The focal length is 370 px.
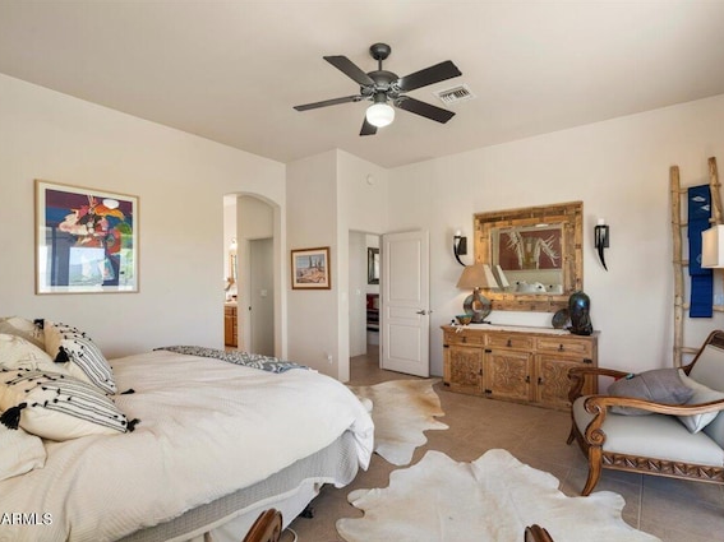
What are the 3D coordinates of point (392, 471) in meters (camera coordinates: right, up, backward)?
(0.22, -1.42, -2.63)

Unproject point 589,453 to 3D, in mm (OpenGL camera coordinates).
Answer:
(1423, -1142, -2309)

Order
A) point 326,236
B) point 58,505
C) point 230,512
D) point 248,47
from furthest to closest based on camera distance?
point 326,236
point 248,47
point 230,512
point 58,505

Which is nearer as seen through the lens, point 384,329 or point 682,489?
point 682,489

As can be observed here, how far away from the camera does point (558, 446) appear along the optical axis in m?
2.98

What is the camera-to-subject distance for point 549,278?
14.1 feet

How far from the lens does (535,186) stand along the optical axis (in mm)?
4417

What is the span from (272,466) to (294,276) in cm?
370

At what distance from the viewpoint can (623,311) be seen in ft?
12.7

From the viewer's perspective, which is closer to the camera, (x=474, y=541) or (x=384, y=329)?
(x=474, y=541)

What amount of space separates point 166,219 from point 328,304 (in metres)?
2.14

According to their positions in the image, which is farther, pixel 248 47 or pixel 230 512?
pixel 248 47

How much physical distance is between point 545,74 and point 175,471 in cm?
366

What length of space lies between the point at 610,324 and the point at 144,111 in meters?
5.30

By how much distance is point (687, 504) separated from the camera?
222 cm

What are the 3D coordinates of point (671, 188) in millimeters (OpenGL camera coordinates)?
(3010, 808, -3577)

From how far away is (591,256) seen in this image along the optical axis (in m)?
4.05

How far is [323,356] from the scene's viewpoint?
5.00m

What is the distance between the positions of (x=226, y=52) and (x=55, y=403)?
8.30 ft

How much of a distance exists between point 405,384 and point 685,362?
2902mm

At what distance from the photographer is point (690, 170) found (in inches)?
139

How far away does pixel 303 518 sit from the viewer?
7.10 ft

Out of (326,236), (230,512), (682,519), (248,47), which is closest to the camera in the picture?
(230,512)
